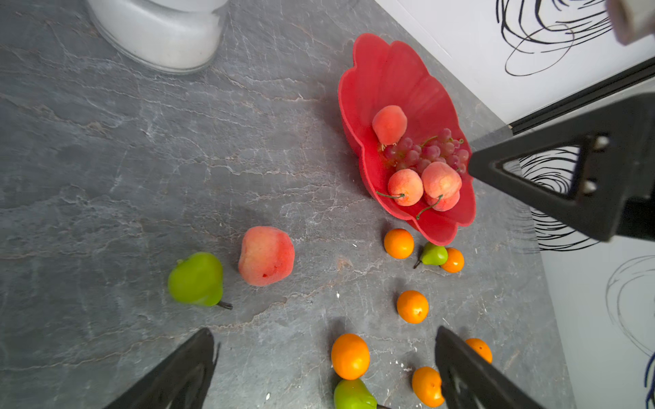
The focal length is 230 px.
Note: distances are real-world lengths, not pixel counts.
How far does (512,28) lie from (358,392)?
2.227 feet

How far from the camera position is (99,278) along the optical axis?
0.136 meters

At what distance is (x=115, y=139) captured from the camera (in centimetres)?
15.6

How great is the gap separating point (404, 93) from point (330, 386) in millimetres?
356

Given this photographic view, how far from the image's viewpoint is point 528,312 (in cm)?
46.0

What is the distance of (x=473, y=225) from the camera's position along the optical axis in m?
0.414

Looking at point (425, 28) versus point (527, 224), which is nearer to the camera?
point (425, 28)

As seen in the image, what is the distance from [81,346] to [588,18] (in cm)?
85.5

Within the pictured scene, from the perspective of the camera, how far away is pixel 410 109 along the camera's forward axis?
0.357 meters

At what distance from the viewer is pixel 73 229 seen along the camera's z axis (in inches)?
5.32

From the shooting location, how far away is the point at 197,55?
0.580ft

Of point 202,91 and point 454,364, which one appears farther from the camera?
point 202,91

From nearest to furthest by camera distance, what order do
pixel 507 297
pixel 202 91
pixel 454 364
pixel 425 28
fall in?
1. pixel 454 364
2. pixel 202 91
3. pixel 507 297
4. pixel 425 28

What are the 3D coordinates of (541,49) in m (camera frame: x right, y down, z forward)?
(0.484, -0.332, 0.513)

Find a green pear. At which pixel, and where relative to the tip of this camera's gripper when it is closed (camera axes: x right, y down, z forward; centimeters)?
(196,279), offset (-7.7, -1.0, 4.5)

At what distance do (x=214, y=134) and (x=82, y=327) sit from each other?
0.470ft

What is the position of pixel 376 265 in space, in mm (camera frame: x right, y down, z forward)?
(58, 62, 261)

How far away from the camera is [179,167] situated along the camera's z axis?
0.174 meters
